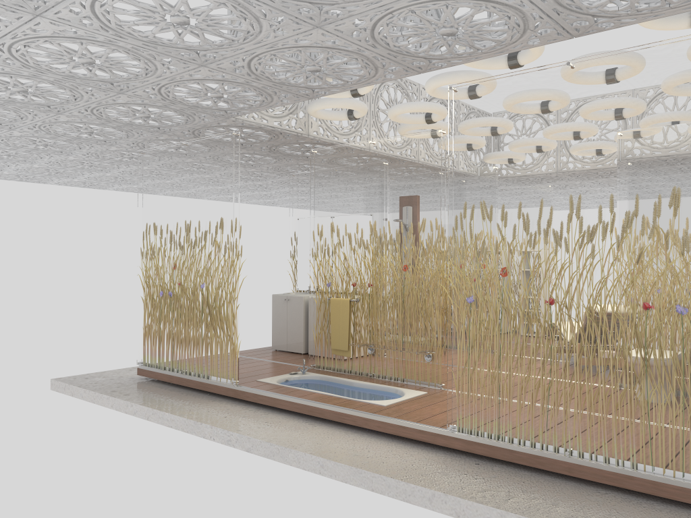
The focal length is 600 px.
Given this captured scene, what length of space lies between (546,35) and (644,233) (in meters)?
1.46

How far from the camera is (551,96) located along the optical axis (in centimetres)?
400

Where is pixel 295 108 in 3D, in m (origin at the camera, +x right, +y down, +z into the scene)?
(-0.60, -1.80, 7.15)

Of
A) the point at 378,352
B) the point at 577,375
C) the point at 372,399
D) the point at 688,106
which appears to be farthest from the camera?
the point at 378,352

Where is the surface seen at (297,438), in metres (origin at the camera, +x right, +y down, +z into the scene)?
(-0.39, 1.46, 4.87)

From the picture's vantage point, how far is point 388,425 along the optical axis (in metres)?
4.87

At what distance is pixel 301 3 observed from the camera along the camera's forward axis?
3.50m

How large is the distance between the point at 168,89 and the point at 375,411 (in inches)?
132

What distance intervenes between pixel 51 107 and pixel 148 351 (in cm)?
290

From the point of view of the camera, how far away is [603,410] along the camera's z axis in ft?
12.4

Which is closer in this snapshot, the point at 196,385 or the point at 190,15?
the point at 190,15

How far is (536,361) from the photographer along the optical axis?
4055mm

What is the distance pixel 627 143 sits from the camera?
12.1 ft

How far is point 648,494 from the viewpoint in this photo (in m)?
3.73

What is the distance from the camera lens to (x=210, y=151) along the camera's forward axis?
636cm

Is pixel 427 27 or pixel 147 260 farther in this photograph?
pixel 147 260

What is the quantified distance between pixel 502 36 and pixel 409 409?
3.07 m

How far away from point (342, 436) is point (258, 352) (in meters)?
3.61

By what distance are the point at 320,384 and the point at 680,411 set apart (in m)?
3.71

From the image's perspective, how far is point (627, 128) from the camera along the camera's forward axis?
145 inches

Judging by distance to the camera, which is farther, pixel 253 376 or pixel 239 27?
pixel 253 376

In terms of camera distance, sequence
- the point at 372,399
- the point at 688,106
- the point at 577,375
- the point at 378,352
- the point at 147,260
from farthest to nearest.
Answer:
the point at 147,260, the point at 378,352, the point at 372,399, the point at 577,375, the point at 688,106

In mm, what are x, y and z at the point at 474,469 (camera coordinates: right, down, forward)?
(899, 1467, 4163)
